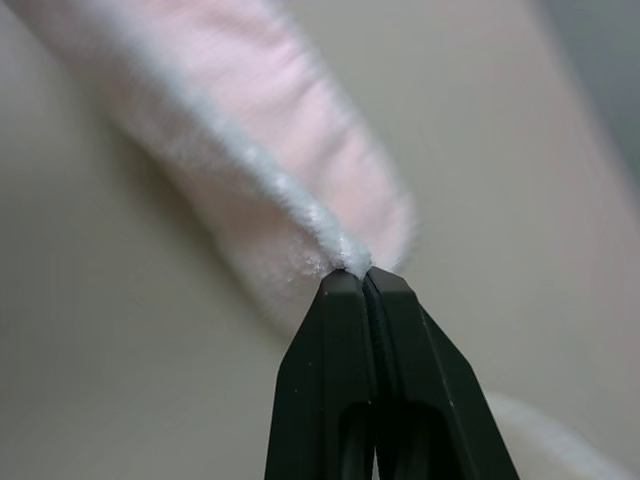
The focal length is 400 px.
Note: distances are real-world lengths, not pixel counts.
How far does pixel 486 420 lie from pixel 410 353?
0.014 meters

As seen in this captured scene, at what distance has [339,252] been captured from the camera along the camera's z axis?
0.094m

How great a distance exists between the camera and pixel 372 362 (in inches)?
2.56

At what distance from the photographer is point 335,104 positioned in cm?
23.5

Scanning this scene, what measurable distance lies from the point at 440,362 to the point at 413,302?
0.51 inches

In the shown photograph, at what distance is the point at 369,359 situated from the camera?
6.4 centimetres

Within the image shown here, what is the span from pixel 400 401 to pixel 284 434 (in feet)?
0.058

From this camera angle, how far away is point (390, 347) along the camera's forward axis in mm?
66

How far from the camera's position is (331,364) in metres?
0.062

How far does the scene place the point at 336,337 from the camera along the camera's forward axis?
66 mm

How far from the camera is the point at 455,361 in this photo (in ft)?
0.215

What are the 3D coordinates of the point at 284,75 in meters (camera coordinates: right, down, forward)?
(-0.016, -0.090, 0.215)

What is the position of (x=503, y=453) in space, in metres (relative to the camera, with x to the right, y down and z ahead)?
(0.027, 0.030, 0.055)

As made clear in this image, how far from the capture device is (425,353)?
6.4cm

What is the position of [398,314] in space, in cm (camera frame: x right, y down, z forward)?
(1.5, 1.3, 7.1)
